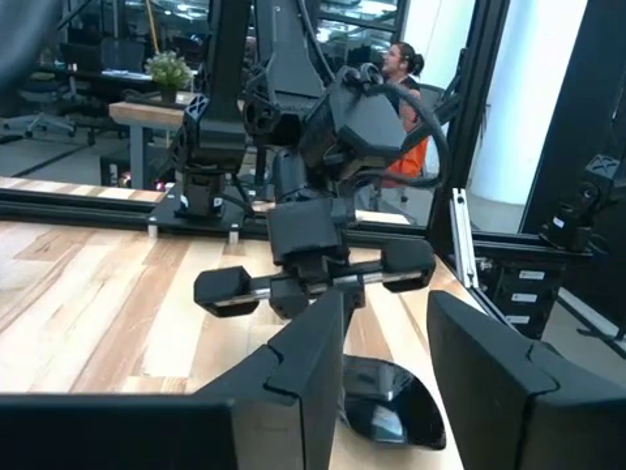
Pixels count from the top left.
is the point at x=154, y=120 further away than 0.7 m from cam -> yes
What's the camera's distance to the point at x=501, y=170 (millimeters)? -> 3419 mm
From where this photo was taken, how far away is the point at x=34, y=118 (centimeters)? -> 428.6 cm
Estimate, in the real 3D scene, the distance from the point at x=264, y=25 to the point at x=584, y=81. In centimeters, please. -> 246.2 cm
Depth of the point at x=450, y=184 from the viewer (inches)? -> 24.3 in
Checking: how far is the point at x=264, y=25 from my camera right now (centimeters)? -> 37.1 cm
